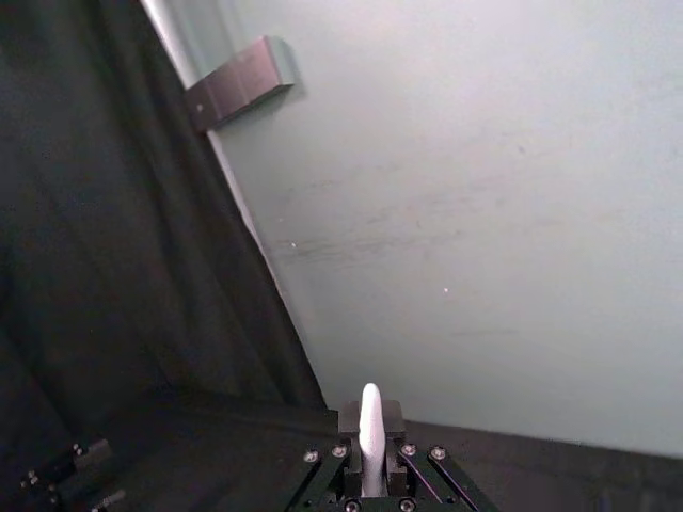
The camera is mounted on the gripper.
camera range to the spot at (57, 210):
31.6 inches
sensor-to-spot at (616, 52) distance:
20.1 inches
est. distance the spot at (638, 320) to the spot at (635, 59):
14.2 inches
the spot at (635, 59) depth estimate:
19.8 inches
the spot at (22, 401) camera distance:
30.2 inches
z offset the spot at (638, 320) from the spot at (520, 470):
9.0 inches
